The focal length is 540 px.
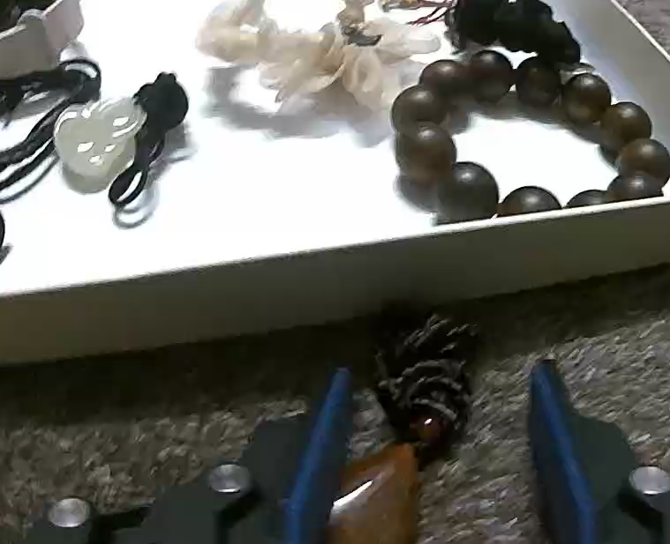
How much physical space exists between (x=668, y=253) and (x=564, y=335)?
1.71 inches

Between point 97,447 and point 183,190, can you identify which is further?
point 183,190

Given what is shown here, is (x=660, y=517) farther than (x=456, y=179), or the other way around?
(x=456, y=179)

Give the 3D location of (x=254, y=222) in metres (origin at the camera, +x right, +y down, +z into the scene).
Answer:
(-0.024, -0.014, 0.160)

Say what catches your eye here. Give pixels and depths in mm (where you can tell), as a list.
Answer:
- pale green jade pendant (94, 135): 172 mm
- black scrunchie (513, 26): 177 mm
- cream shell bracelet (306, 44)
- white tray (280, 291): 121 mm
- amber-orange teardrop pendant (368, 520): 103 mm
- dark brown braided cord (430, 373)

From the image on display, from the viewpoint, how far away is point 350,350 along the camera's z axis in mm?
136

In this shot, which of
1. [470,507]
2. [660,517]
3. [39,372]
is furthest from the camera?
[39,372]

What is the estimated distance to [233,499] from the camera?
77mm

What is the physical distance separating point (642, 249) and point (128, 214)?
0.505 ft

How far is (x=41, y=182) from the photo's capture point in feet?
0.570

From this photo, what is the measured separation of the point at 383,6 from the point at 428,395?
0.195 metres

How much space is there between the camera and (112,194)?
0.160 m

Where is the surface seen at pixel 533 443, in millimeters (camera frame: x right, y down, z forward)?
(42, 38, 110)

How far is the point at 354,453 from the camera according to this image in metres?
0.120

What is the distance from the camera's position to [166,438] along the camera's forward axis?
0.403ft

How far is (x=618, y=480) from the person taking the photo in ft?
0.245

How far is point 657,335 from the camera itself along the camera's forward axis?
5.21 inches

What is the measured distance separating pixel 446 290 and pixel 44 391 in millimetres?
110
